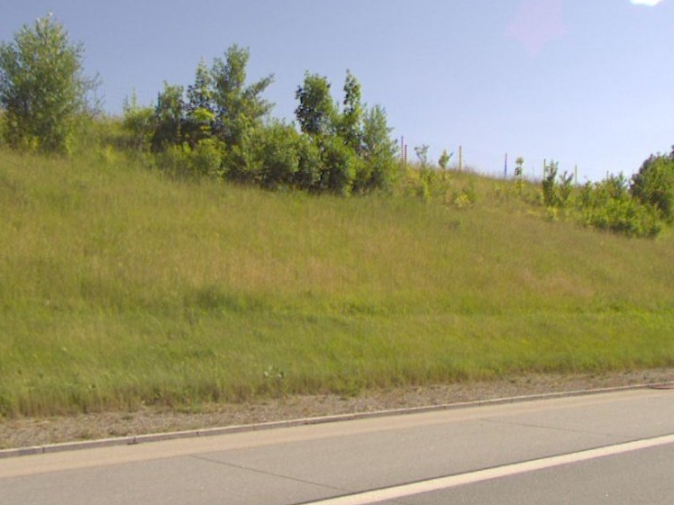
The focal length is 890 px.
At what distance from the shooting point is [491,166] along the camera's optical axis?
4721 cm

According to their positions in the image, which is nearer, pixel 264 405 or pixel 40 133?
pixel 264 405

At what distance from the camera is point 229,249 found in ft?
62.6

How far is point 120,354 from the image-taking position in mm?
12859

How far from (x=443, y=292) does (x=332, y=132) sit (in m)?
9.33

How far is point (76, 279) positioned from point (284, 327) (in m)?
3.84

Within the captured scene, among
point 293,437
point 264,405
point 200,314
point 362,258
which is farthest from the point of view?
point 362,258

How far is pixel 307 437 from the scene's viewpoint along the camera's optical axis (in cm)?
1044

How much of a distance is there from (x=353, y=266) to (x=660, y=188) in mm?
34443

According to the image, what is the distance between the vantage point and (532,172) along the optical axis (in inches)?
1900

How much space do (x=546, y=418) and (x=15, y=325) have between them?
7635 mm

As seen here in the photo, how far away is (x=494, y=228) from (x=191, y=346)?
18363 mm

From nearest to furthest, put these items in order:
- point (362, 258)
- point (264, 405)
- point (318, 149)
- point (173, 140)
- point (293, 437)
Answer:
point (293, 437) < point (264, 405) < point (362, 258) < point (173, 140) < point (318, 149)

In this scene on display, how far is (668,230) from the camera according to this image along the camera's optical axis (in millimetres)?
46503

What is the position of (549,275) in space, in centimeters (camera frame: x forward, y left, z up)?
(2711, -619, -69)

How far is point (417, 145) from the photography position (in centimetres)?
3701

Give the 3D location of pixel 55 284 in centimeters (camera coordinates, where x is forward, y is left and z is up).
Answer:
(1450, 468, -51)

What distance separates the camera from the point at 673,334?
25602 mm

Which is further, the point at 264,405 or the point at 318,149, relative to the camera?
the point at 318,149

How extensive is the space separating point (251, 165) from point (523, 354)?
408 inches

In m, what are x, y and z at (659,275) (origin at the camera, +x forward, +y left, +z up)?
(33.47, -11.50, -0.83)

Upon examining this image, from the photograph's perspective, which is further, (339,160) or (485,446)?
(339,160)

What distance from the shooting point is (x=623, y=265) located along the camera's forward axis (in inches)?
1217
